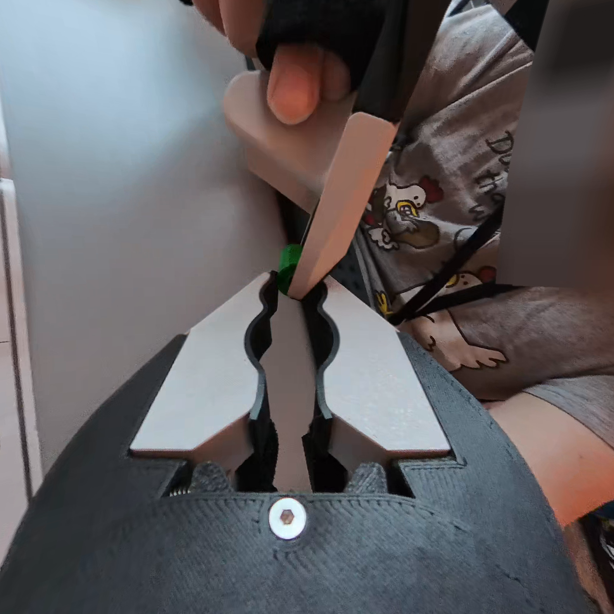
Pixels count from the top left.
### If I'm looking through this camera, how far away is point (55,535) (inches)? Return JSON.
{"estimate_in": 2.0}

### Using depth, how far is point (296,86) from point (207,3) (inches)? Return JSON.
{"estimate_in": 3.4}

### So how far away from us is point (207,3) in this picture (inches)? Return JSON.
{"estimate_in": 5.3}

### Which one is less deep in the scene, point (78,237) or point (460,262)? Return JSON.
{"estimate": "point (78,237)"}

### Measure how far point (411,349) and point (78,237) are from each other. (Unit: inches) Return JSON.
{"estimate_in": 8.0}

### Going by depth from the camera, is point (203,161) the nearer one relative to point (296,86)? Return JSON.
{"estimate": false}

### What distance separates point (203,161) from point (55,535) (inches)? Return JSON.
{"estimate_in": 11.4}

